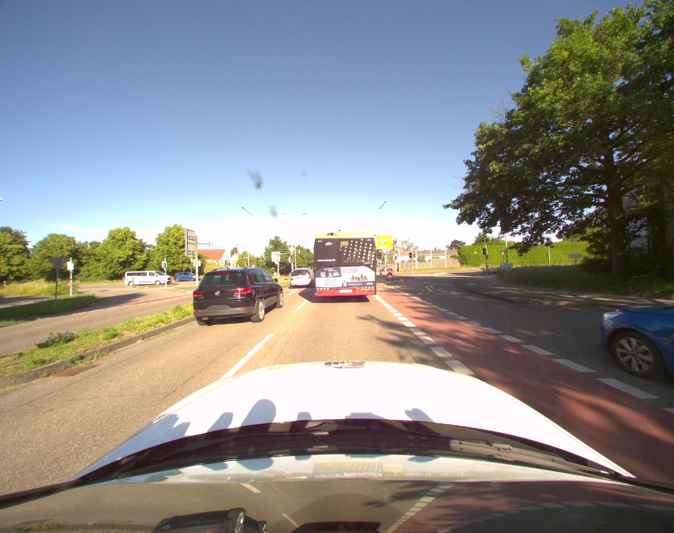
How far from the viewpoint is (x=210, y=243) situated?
1464 inches

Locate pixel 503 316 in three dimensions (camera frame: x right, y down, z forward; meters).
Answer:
(4.79, 1.51, 7.46)

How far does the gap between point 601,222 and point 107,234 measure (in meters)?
76.6

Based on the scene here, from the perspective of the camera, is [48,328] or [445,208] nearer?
[48,328]

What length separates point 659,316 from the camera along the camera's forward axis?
3.21m

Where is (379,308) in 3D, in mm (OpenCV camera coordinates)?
(1381, 1566, 9230)

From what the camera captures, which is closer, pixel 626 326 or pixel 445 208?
pixel 626 326

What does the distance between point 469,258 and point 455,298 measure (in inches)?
2316

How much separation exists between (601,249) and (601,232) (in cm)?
269

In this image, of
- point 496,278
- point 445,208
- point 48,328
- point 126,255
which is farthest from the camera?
point 126,255

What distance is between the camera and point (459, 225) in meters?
15.6

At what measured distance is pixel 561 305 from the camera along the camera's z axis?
8.73m

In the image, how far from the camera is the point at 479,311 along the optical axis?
327 inches

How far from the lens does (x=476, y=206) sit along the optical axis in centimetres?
1228

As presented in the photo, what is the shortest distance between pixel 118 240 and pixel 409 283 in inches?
2541

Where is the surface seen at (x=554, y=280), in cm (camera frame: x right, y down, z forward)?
(1130, 82, 1337)

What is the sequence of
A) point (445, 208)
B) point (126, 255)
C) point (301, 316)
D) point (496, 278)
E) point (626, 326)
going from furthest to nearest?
point (126, 255), point (496, 278), point (445, 208), point (301, 316), point (626, 326)

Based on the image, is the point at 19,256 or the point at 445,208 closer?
the point at 445,208

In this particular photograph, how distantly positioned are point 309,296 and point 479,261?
61792mm

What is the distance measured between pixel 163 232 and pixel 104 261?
41.9 feet

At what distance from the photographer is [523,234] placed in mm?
15523

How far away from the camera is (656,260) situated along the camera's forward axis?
36.3 ft

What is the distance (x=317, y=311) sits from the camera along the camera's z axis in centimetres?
887
